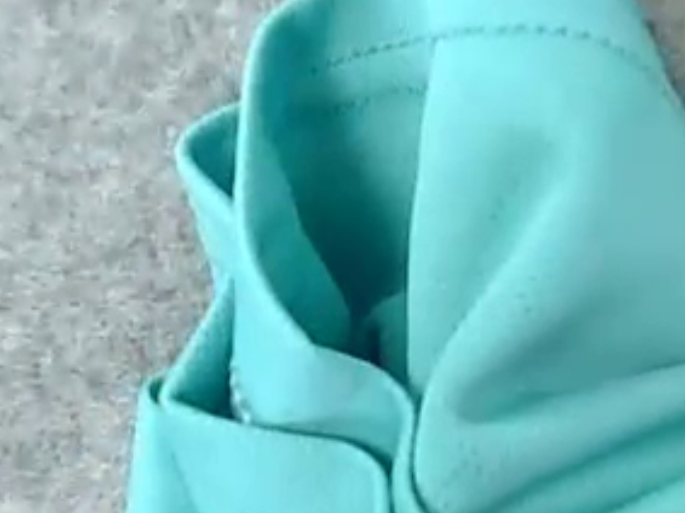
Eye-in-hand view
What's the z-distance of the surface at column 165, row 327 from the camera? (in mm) approx. 179 mm
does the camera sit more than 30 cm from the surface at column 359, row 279 no
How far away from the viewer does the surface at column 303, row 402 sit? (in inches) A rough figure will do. approx. 5 in
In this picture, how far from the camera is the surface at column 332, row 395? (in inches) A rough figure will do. approx. 5 in
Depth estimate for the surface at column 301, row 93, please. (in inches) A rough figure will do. approx. 5 in
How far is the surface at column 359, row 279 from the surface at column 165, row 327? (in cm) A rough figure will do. approx. 5 cm
